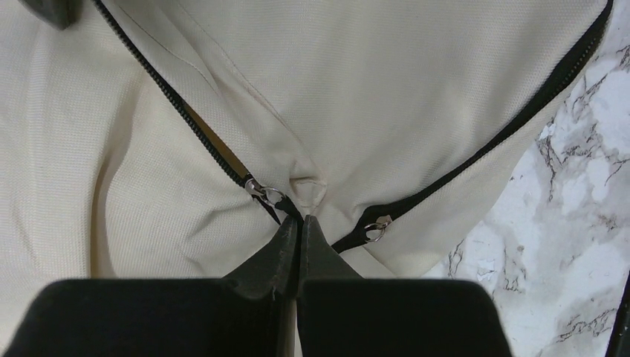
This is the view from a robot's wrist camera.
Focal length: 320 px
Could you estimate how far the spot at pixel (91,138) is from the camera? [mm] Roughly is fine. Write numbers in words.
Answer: One hundred seventy millimetres
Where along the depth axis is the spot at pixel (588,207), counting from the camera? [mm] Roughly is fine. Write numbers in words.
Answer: Two hundred one millimetres
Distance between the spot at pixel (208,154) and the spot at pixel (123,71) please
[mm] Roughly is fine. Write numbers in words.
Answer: Sixty-two millimetres
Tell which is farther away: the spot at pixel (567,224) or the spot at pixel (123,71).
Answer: The spot at pixel (567,224)
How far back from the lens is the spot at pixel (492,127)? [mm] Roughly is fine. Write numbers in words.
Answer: One hundred eighty-one millimetres
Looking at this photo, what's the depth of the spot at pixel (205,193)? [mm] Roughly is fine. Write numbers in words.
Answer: One hundred seventy-two millimetres
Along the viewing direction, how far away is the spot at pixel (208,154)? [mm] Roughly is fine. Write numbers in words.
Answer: One hundred seventy-four millimetres
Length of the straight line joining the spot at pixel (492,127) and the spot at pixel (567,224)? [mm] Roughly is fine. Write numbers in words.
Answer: Eighty-six millimetres
